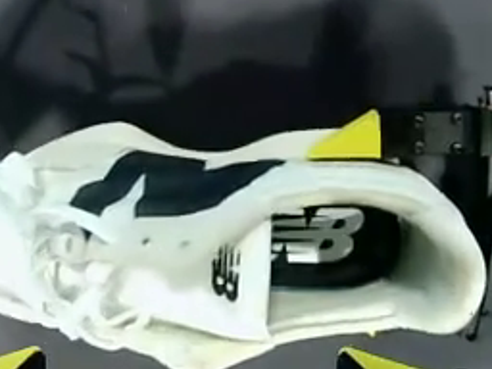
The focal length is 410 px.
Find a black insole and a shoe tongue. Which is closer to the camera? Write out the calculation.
Black insole: pixel (331, 245), depth ≈ 20.1 cm
Shoe tongue: pixel (220, 298), depth ≈ 14.7 cm
Compare the depths: 14.7 < 20.1
Answer: shoe tongue
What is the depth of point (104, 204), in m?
0.17
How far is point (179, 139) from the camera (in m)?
0.24
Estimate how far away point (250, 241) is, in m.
0.15
